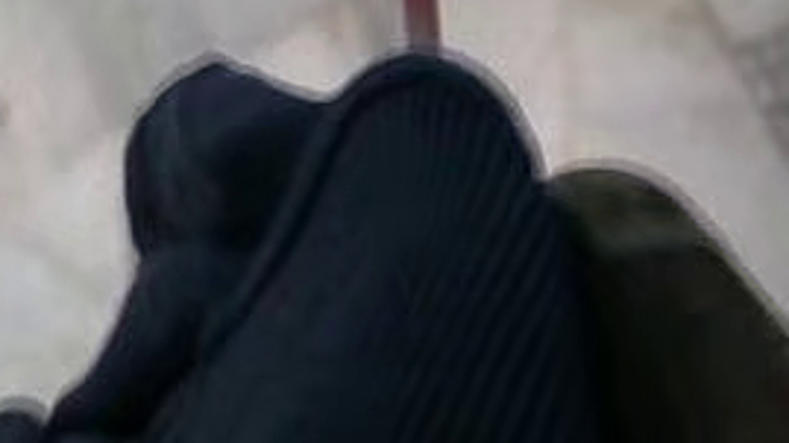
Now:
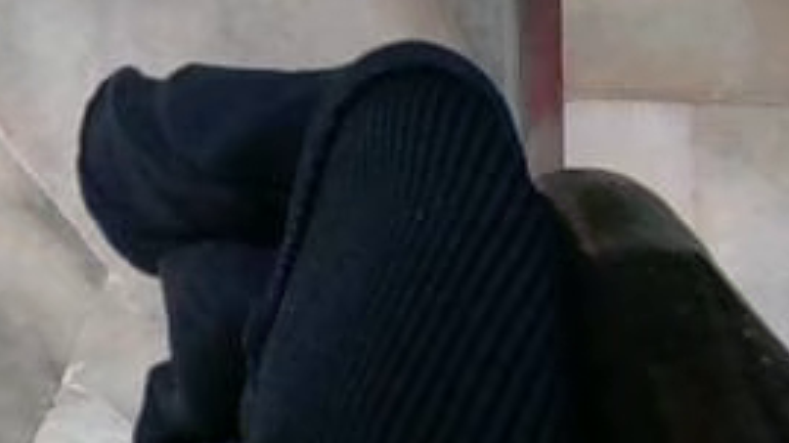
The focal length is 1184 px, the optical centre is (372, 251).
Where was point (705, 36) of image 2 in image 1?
out of view
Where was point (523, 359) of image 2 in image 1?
on the gripper
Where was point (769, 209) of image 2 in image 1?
[631, 43]
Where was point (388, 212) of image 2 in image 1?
on the gripper
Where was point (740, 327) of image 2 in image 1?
on the gripper
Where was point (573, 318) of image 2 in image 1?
on the gripper
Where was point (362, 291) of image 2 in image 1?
on the gripper
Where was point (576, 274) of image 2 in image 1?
on the gripper
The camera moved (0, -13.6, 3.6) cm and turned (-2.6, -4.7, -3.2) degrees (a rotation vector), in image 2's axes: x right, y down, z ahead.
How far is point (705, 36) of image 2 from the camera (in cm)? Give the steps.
Match in image 1: out of view, so can't triangulate
Estimated depth: about 73.4 cm
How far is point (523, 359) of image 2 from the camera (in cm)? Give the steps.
Match in image 1: it moves with the camera, so can't triangulate
Estimated depth: about 6.4 cm
